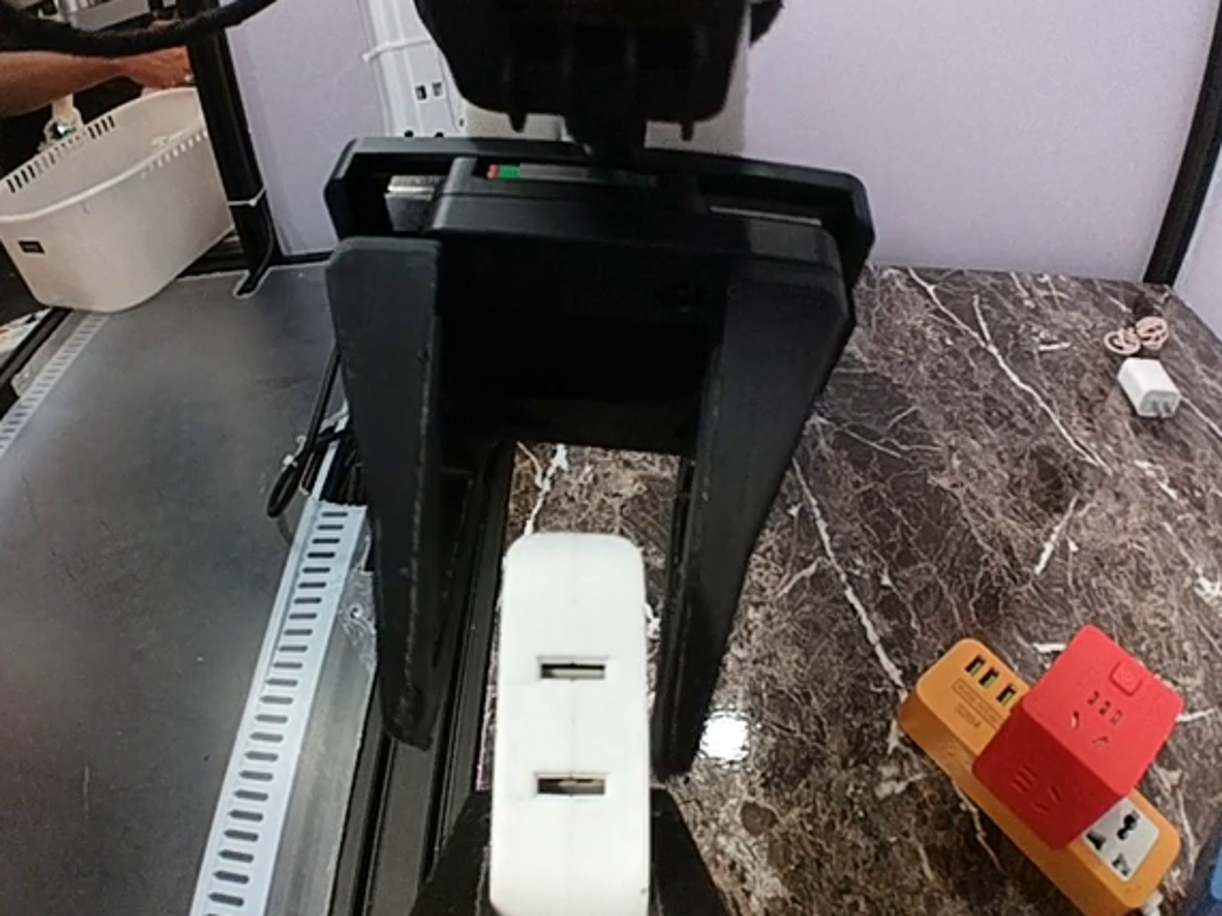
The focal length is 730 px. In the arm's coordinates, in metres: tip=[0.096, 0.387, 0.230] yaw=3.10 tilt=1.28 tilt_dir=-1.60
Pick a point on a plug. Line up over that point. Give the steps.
Plug: pixel (966, 696)
Where the gripper would land: (570, 823)
Gap right in the picture ≈ 0.175 m
Gap up in the picture ≈ 0.106 m
Picture right, in the arm's axes = (cos(yaw), sin(yaw)) = (cos(3.10), sin(3.10)) = (-0.999, 0.042)
Picture up, in the arm's axes = (-sin(yaw), cos(yaw)) = (-0.042, -0.999)
Move = gap right × picture right + gap up × picture up = 0.175 × (-0.999, 0.042) + 0.106 × (-0.042, -0.999) = (-0.179, -0.099) m
Target = tip + move = (0.096, 0.387) + (-0.179, -0.099) = (-0.083, 0.288) m
Distance to move = √((-0.179)² + (-0.099)²) = 0.205 m
Lined up to begin with (within 0.02 m)? 0.205 ≥ 0.02, so no
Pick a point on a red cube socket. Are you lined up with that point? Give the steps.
Red cube socket: pixel (1081, 739)
Where the gripper would land: (570, 823)
Gap right in the picture ≈ 0.184 m
Gap up in the picture ≈ 0.051 m
Picture right, in the arm's axes = (cos(yaw), sin(yaw)) = (cos(3.10), sin(3.10)) = (-0.999, 0.042)
Picture up, in the arm's axes = (-sin(yaw), cos(yaw)) = (-0.042, -0.999)
Move = gap right × picture right + gap up × picture up = 0.184 × (-0.999, 0.042) + 0.051 × (-0.042, -0.999) = (-0.186, -0.043) m
Target = tip + move = (0.096, 0.387) + (-0.186, -0.043) = (-0.090, 0.344) m
Distance to move = √((-0.186)² + (-0.043)²) = 0.191 m
Lined up (within 0.02 m)? 0.191 ≥ 0.02, so no
